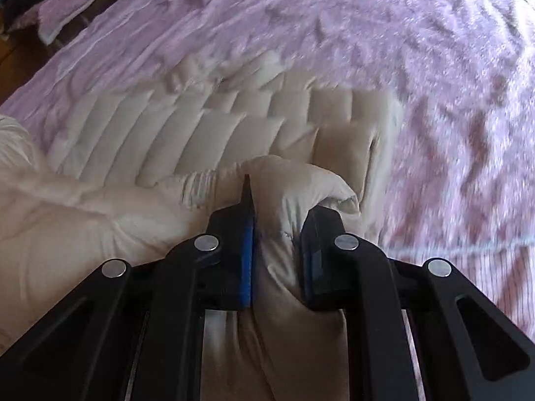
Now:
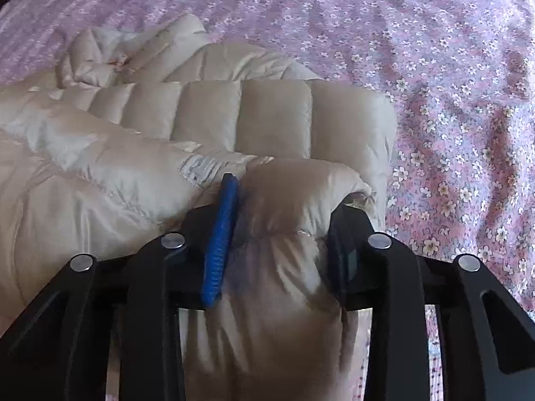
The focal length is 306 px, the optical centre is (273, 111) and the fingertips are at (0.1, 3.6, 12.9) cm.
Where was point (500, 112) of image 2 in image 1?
[480, 114]
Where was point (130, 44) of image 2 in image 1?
[226, 68]
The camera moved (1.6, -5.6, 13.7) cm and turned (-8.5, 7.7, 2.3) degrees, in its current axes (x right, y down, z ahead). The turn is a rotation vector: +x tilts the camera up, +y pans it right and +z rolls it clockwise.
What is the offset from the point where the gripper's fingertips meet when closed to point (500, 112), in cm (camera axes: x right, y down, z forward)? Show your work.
Same point in image 1: (480, 114)
Lens distortion: significant, but it mostly cancels in the depth
With the camera's turn undone = (480, 114) rotated by (8.5, -7.7, -2.3) degrees = (426, 63)
Disparity in x = 426 − 500 = -74 px
Pixels from centre = 426 − 273 = 153 px
Depth = (focal length × move right − pixels from centre × move ahead) / disparity = (306 × 1.6 − 153 × 13.7) / (-74) = (489.6 − 2096.1) / (-74) = -1606.5 / (-74) = 21.7 cm
Right of the camera ≈ 20.1 cm
Down from the camera ≈ 0.1 cm
From the fingertips = (right, down, depth) − fingertips = (20.1, 0.1, 21.7) − (0.1, 3.6, 12.9) = (20.0, -3.5, 8.8) cm
Between the fingers? no
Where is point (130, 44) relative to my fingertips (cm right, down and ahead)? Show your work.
Same point in image 1: (226, 68)
Lens distortion: too large to triangulate
Estimated depth ≈ 29.3 cm
Right of the camera ≈ -15.1 cm
Down from the camera ≈ -7.2 cm
From the fingertips = (right, down, depth) − fingertips = (-15.1, -7.2, 29.3) − (0.1, 3.6, 12.9) = (-15.2, -10.8, 16.4) cm
Between the fingers? no
